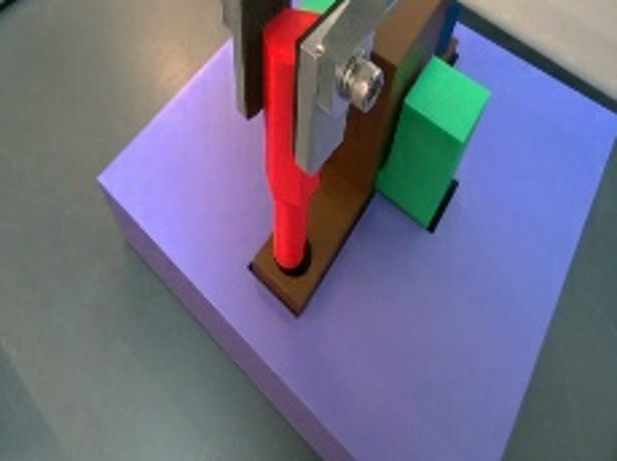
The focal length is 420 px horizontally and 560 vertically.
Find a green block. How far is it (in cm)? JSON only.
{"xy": [433, 140], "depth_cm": 19.3}
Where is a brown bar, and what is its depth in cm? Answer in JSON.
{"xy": [393, 57], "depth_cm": 17.0}
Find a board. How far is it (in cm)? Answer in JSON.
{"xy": [186, 199], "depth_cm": 23.8}
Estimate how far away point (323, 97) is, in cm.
12.4
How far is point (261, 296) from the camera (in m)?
0.213
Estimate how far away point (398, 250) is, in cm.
22.3
